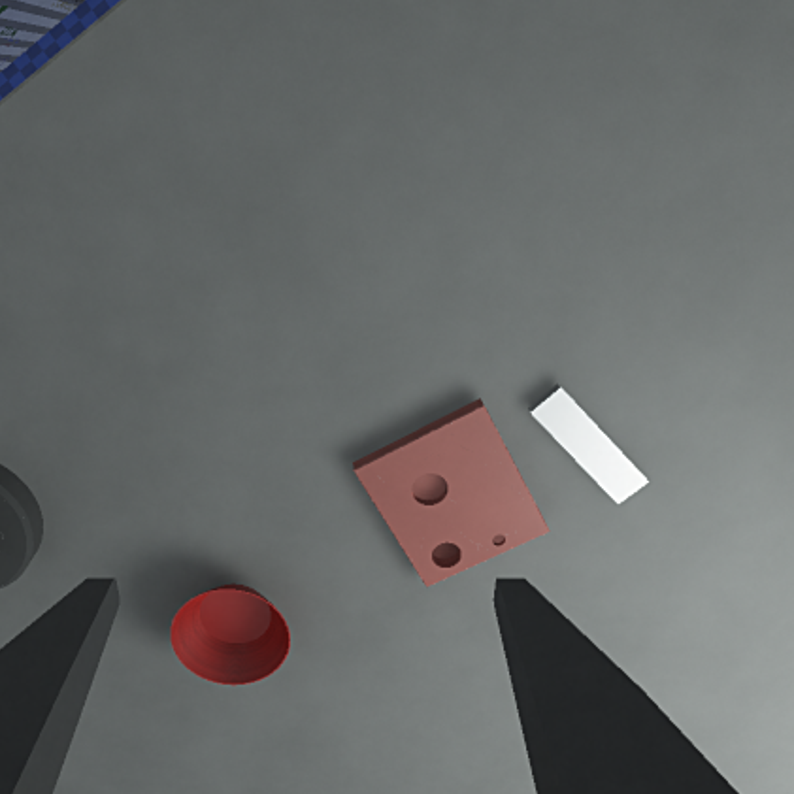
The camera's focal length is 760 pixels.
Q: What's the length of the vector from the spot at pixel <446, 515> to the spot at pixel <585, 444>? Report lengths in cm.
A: 9.0cm
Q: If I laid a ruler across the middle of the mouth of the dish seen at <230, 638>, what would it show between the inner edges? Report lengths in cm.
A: 7.3cm
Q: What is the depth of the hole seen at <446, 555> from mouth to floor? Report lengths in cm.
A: 1.0cm
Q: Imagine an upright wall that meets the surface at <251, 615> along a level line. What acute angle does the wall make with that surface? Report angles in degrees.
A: 90 degrees
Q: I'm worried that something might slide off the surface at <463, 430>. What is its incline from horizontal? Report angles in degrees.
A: 1 degree
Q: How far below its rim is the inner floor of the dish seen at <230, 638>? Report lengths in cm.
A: 2.3cm
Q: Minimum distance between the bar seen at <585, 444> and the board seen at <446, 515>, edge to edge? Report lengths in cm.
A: 2.1cm
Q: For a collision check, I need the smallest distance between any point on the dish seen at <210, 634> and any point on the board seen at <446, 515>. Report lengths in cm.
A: 8.4cm
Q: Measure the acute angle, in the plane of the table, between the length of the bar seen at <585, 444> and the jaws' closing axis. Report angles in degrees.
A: 46 degrees
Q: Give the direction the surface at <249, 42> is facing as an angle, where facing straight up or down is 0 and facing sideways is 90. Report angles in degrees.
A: 0 degrees
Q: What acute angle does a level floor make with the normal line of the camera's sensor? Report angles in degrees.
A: 68 degrees
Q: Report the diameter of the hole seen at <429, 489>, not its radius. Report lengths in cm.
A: 2.1cm
